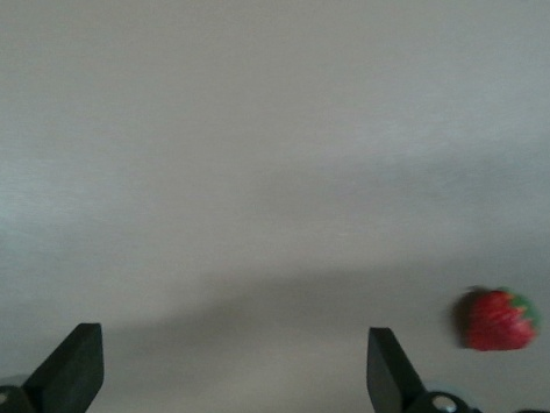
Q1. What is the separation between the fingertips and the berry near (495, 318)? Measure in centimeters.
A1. ~15 centimeters

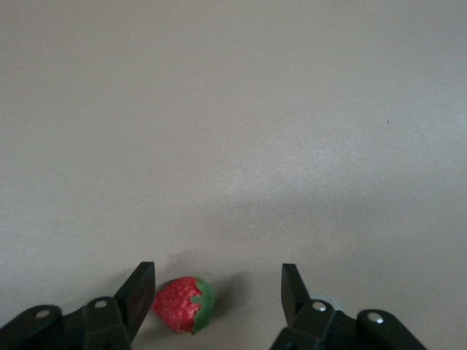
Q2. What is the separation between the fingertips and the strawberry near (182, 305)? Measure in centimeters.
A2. ~2 centimeters

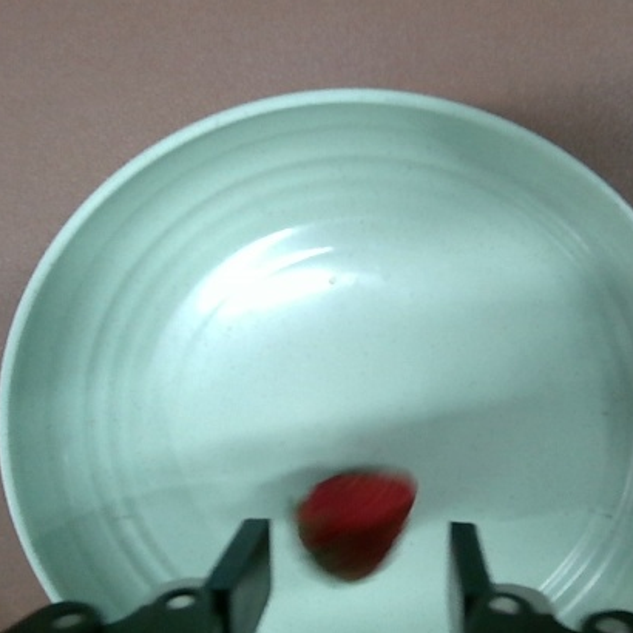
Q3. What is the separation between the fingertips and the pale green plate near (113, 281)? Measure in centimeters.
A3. ~11 centimeters

